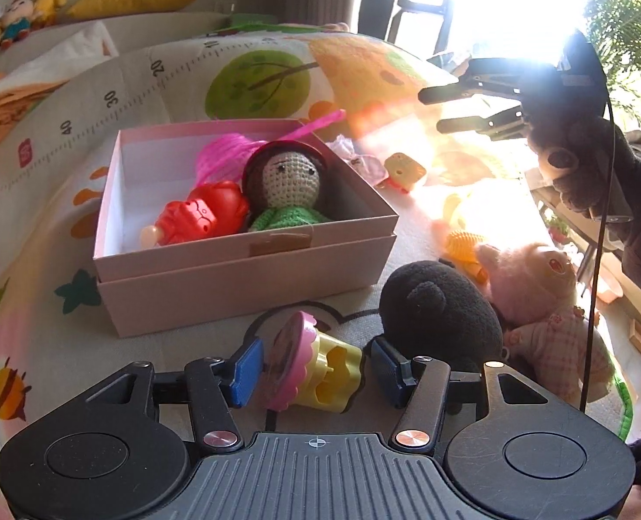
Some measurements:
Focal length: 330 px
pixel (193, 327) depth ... 20.2 cm
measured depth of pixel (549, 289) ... 21.4 cm
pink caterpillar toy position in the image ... no pink caterpillar toy visible
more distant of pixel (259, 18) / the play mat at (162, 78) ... pixel (259, 18)
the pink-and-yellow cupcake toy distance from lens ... 12.3 cm
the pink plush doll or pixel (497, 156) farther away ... pixel (497, 156)
